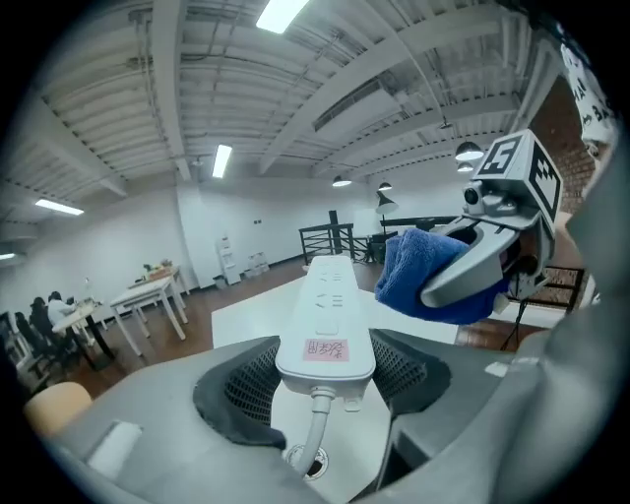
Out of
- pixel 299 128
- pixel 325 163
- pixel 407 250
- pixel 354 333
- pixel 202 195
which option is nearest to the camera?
pixel 354 333

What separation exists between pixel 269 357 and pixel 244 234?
382.0 cm

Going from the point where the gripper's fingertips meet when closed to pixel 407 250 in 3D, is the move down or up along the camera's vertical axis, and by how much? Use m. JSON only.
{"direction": "up", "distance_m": 0.056}

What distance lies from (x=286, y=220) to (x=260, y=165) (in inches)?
63.79

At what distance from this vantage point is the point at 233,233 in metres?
3.257

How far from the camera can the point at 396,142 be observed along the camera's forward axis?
124.19 inches

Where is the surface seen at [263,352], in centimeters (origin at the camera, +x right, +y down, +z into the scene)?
(-2.9, 5.1, 6.6)

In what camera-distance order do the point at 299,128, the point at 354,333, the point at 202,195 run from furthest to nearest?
1. the point at 202,195
2. the point at 299,128
3. the point at 354,333

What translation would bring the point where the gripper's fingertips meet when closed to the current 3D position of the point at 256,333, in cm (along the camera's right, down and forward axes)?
(-22.0, 21.8, 34.3)

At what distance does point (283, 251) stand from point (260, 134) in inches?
110.66

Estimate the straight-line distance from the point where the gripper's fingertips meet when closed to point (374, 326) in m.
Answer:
0.368

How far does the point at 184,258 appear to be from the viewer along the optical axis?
105.36 inches

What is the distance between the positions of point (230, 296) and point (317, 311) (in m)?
2.944

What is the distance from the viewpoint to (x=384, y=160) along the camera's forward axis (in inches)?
164.62

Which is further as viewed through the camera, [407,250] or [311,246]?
[311,246]

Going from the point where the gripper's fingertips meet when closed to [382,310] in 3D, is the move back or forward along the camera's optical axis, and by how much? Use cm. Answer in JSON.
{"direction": "forward", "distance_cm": 35.4}

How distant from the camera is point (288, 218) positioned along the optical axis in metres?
4.055

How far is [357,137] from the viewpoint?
9.590 feet

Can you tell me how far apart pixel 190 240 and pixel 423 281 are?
3808 millimetres

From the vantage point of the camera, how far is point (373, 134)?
2.723 metres

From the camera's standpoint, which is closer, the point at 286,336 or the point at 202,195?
the point at 286,336

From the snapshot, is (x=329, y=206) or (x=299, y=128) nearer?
(x=299, y=128)

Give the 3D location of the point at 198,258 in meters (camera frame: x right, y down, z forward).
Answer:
(-2.638, 0.091, 2.751)

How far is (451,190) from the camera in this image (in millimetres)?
3349

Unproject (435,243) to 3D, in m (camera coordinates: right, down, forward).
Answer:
(0.098, -0.009, 0.105)

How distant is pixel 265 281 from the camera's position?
300.7cm

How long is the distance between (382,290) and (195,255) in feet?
12.361
